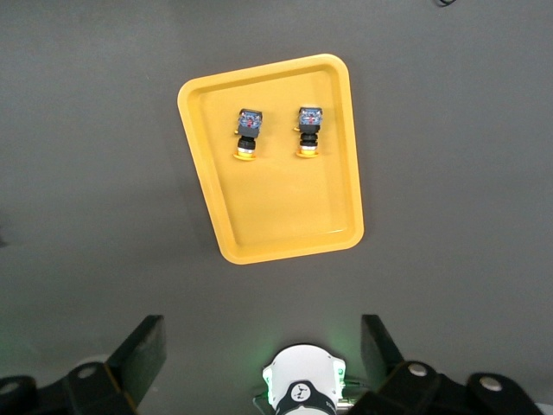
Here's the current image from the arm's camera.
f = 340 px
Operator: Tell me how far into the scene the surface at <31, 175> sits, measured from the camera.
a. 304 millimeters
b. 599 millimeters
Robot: b. 599 millimeters
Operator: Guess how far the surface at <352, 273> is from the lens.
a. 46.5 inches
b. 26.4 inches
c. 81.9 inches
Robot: b. 26.4 inches
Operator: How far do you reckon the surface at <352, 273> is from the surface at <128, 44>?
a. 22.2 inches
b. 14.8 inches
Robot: a. 22.2 inches
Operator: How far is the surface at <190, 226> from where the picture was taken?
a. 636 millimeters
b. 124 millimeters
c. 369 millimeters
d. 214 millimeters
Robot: a. 636 millimeters
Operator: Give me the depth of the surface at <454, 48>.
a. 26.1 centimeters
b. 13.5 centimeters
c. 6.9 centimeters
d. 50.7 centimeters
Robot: d. 50.7 centimeters
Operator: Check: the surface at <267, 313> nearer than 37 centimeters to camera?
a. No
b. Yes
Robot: a. No
